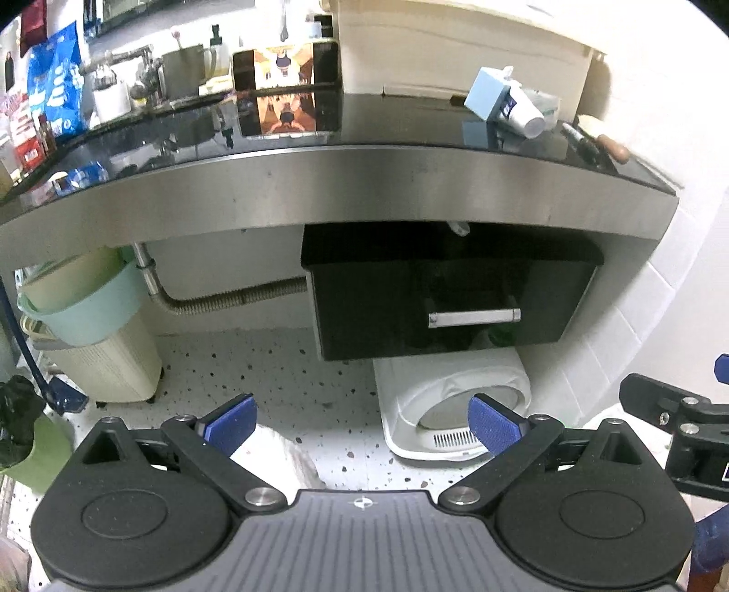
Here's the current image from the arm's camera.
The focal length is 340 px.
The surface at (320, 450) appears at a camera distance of 840 mm.
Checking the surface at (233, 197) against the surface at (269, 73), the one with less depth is the surface at (233, 197).
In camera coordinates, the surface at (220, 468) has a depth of 68 mm.
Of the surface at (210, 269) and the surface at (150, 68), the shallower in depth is the surface at (150, 68).
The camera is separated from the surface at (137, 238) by 275 mm.
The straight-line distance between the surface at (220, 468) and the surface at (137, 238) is 304 mm.
